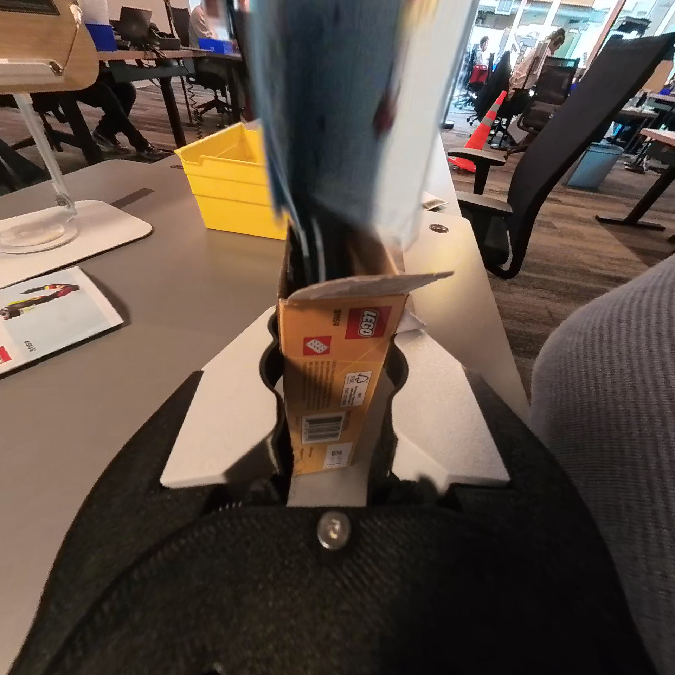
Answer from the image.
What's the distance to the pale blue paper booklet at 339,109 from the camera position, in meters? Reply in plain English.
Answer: Its depth is about 0.07 metres.
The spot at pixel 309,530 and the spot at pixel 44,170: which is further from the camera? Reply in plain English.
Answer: The spot at pixel 44,170 is the more distant one.
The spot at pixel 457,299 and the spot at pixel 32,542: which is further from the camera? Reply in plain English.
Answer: That would be the spot at pixel 457,299.
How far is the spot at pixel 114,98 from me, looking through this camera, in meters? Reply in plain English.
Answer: The camera is 2.19 metres from the spot at pixel 114,98.
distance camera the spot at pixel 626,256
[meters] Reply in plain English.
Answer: Close to 2.10 metres.
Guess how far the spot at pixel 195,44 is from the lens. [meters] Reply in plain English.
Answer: Maybe 3.11 metres.
